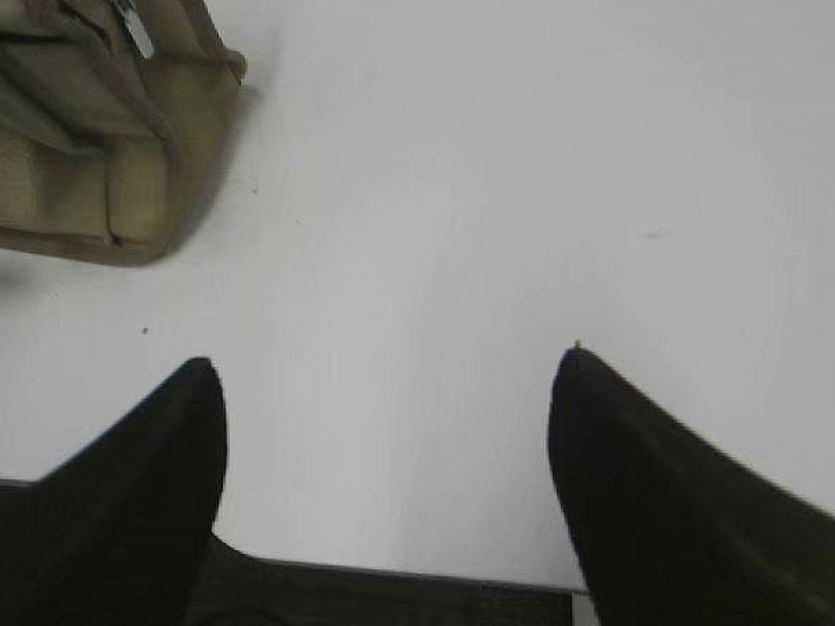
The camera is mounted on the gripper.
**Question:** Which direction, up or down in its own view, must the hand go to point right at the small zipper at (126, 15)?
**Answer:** Up.

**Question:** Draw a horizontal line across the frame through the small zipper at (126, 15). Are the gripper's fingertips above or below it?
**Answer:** Below.

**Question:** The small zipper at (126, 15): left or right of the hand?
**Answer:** Left.

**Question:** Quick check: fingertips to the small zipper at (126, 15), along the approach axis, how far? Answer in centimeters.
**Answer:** About 23 cm.

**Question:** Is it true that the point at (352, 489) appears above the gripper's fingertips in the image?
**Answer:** No.

